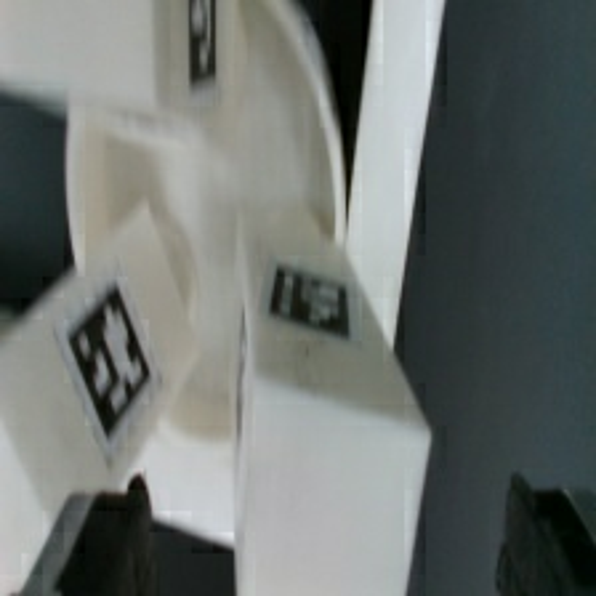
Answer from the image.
Estimate depth: the round white seat at (200, 267). Tell me briefly.
176 millimetres, roughly.
Say the depth of the surface at (280, 174). Tell me briefly.
165 millimetres.
need distance the surface at (27, 538) to the round white seat at (200, 267)
Tell me briefly.
86 millimetres
